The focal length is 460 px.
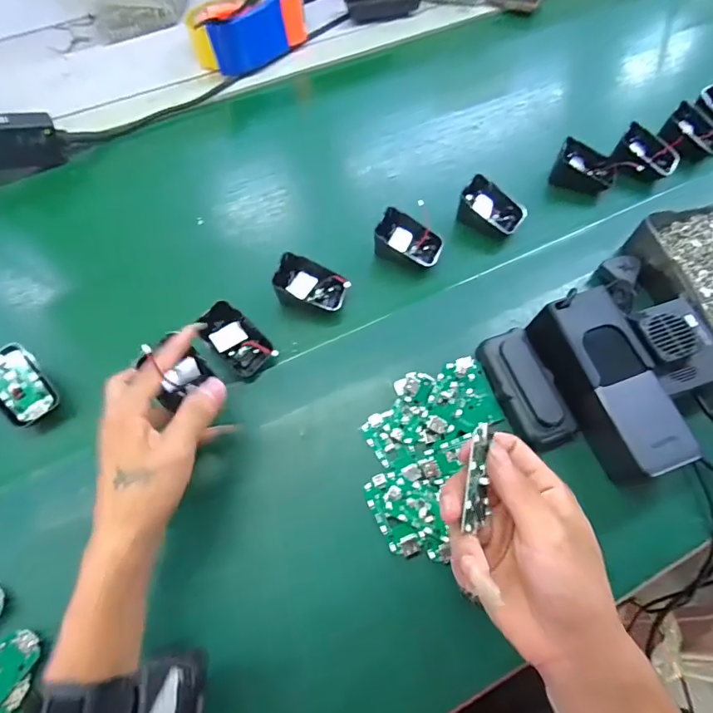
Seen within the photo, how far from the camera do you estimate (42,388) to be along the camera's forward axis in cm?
40.3

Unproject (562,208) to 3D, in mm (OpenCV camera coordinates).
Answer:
(247, -178, 553)

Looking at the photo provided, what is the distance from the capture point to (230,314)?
0.424 metres

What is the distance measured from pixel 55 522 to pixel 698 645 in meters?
0.898

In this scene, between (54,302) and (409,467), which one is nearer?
(409,467)

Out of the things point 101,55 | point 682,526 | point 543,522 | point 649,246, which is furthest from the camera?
point 101,55

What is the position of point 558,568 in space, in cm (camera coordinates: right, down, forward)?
(10.6, 11.2, 24.3)

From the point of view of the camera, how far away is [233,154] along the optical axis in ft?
2.260

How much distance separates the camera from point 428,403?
0.401 metres

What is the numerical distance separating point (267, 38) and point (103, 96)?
0.769 feet

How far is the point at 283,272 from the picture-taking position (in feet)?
1.446

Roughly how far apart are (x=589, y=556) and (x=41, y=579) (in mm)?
400

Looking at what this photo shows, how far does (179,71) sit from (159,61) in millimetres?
43

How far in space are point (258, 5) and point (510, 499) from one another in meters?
0.676

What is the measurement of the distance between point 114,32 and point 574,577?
869 millimetres

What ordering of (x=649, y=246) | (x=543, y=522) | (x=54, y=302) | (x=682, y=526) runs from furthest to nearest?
(x=54, y=302) → (x=649, y=246) → (x=682, y=526) → (x=543, y=522)

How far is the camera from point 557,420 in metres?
0.386

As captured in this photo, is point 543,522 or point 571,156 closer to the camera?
point 543,522

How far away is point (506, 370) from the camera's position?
406 mm

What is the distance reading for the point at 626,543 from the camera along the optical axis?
0.394 metres

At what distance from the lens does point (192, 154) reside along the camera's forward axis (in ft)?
2.140

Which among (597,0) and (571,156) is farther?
(597,0)

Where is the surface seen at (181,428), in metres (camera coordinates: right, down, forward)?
(-0.117, 0.048, 0.308)
